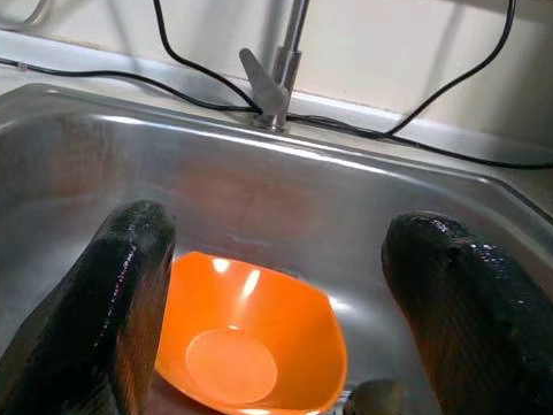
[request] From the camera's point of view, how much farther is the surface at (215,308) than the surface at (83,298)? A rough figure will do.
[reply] Around 0.40 metres deeper.
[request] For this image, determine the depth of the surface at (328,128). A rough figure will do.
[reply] Looks like 0.57 metres.
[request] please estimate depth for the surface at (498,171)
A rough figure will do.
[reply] Maybe 0.57 metres.
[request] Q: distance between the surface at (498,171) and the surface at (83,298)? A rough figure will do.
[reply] Just about 0.59 metres.
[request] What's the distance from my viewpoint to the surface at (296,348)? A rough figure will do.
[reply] Around 0.45 metres.
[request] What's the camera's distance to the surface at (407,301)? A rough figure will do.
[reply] Somewhere near 0.10 metres.
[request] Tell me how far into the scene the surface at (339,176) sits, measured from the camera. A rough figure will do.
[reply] Somewhere near 0.50 metres.
